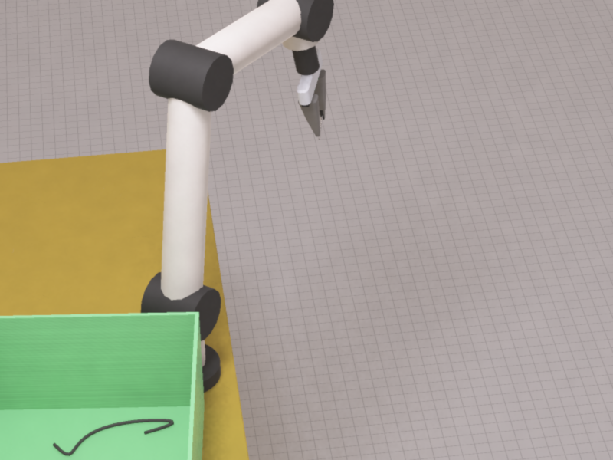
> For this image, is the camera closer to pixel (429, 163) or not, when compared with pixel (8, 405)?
No
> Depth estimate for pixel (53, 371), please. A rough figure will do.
Pixel (53, 371) sits about 12 ft away.
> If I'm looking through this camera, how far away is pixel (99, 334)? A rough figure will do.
It's roughly 12 ft from the lens.
